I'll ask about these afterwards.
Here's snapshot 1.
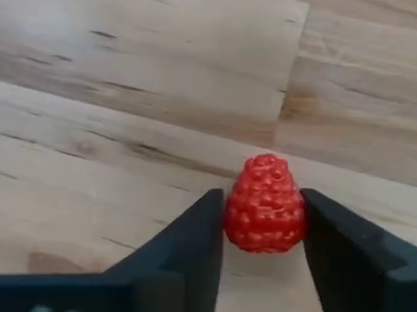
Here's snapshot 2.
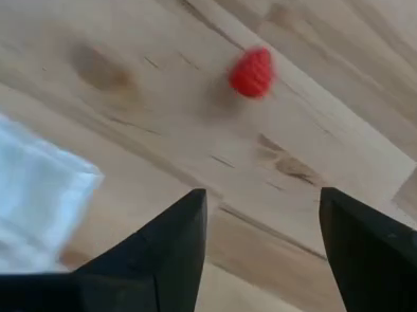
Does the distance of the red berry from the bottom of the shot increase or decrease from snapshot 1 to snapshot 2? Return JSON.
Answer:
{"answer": "increase"}
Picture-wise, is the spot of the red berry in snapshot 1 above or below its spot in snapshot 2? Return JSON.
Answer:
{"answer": "below"}
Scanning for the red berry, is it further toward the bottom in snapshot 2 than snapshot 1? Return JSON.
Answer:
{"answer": "no"}
